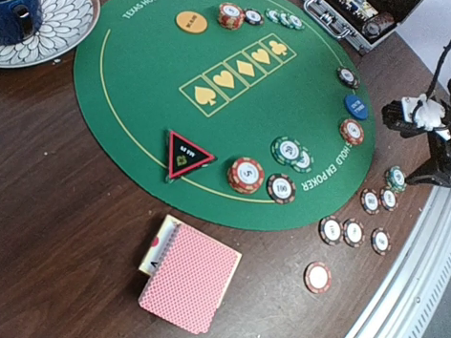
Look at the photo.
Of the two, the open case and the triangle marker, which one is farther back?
the open case
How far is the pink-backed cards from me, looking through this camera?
about 0.305 m
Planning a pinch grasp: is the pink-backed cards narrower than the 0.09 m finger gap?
yes
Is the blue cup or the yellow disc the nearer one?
the blue cup
